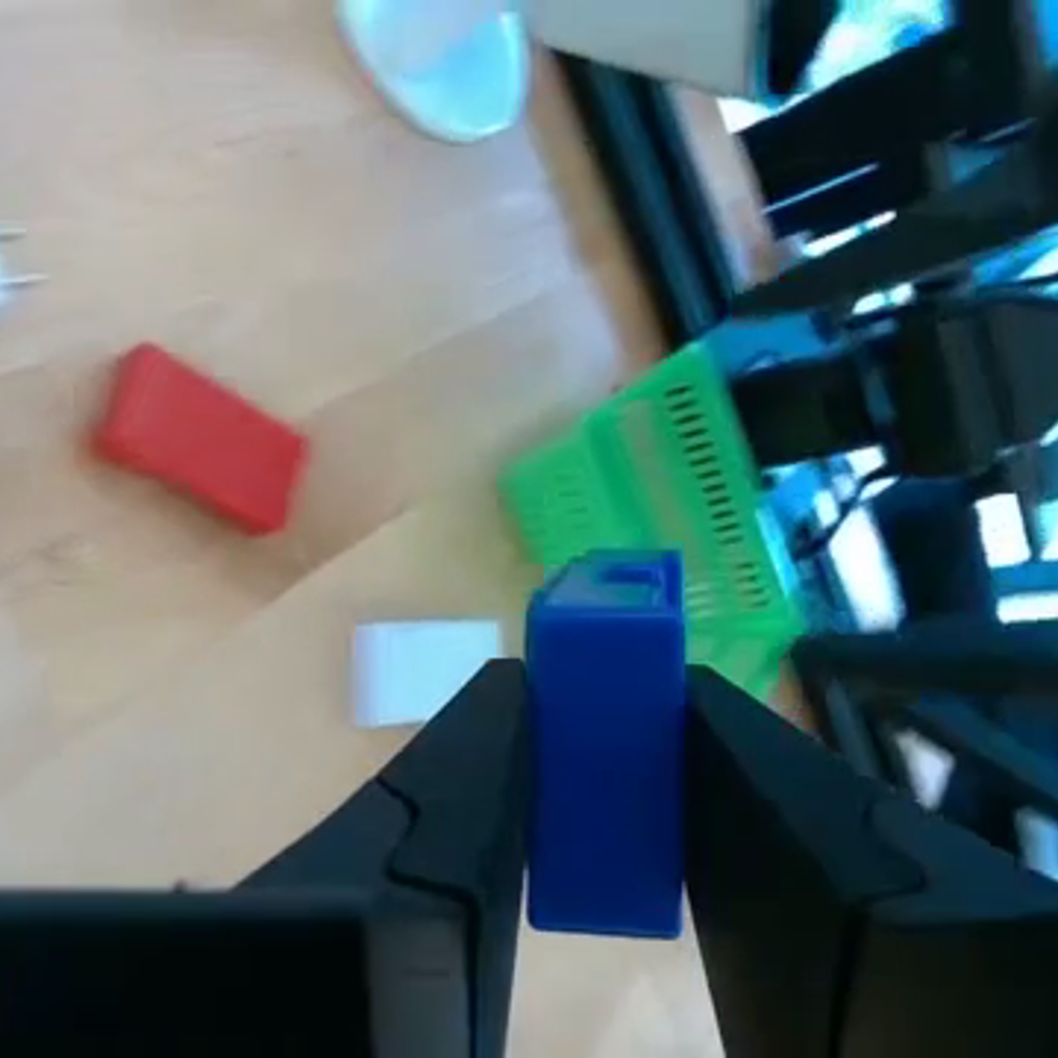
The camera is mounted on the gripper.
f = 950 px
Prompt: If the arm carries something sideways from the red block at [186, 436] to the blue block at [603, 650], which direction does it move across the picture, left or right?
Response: right

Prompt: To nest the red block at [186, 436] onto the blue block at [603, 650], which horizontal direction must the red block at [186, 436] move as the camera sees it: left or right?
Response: right

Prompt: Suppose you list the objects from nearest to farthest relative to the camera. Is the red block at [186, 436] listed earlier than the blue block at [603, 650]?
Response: no

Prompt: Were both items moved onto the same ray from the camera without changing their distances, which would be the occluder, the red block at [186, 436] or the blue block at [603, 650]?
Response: the blue block

